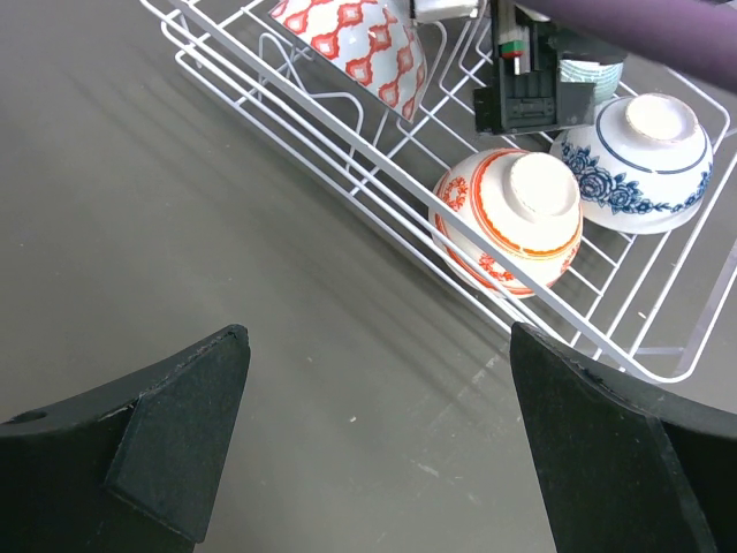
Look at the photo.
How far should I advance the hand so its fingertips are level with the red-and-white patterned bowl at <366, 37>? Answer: 0.188 metres ahead.
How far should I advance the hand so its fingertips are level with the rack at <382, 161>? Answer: 0.121 metres ahead.
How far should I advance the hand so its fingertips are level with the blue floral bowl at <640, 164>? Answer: 0.178 metres ahead.
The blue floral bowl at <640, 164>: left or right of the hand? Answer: Confirmed: right.
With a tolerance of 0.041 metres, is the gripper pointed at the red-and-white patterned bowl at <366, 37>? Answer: yes
